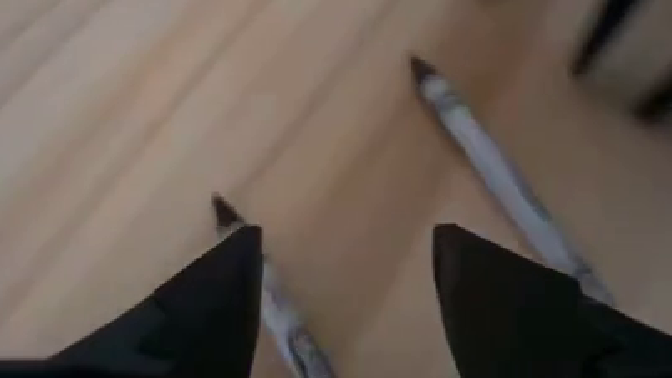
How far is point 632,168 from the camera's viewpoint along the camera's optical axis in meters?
0.157

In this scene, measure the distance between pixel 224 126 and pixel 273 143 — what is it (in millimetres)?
17

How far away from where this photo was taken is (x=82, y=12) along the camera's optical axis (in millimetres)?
197

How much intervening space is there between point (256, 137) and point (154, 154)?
0.033m

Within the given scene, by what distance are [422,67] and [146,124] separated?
92 mm

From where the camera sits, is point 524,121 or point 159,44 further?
point 159,44

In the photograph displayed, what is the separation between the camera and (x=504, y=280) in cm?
8.2

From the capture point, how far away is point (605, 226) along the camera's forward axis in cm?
15.1

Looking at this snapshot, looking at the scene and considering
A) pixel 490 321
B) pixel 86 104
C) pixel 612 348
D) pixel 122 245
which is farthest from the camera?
pixel 86 104

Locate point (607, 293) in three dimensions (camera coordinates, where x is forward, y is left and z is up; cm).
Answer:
(14.3, -6.9, -2.6)

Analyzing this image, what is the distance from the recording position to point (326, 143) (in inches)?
6.58

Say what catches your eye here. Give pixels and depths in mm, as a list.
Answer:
- thin silvery-grey paper-wrapped crayon (291, 338): 143 mm

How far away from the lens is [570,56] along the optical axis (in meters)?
0.175

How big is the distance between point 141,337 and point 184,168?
110 millimetres

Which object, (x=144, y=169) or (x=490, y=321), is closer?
(x=490, y=321)

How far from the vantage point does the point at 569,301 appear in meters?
0.076

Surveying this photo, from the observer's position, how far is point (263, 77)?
0.587ft

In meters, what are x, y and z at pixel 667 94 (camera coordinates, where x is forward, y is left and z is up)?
(0.157, -0.094, 0.027)
